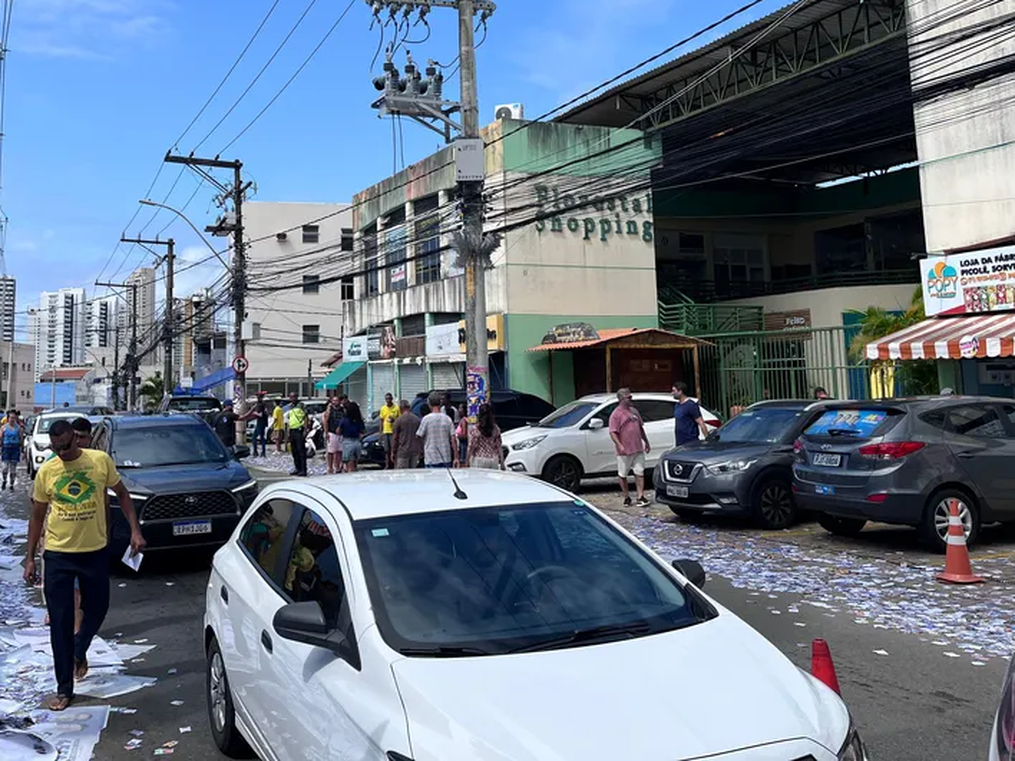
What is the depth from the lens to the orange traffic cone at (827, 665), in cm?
458.6
